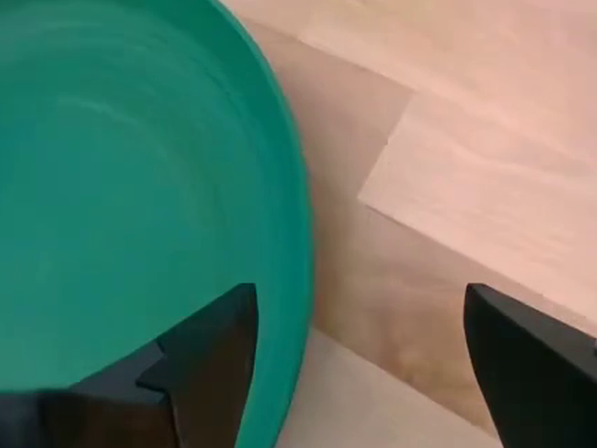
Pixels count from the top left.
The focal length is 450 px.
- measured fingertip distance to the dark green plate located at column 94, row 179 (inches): 5.3
